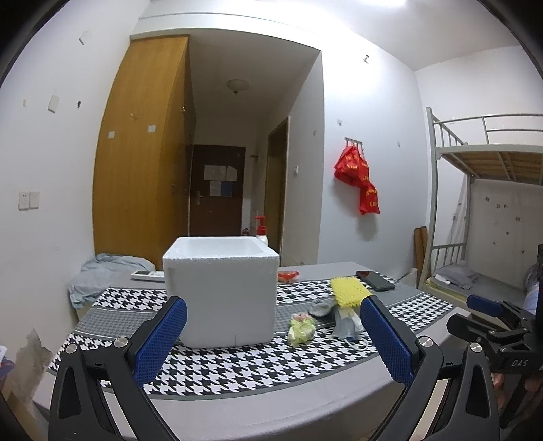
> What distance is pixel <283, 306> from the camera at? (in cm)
48.1 centimetres
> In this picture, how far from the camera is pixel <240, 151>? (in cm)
388.1 centimetres
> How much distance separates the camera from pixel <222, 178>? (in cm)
387.9 centimetres
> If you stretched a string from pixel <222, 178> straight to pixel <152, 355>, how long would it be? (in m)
4.097 metres
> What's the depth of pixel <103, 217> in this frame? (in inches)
48.0 inches
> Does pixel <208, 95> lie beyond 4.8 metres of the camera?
No
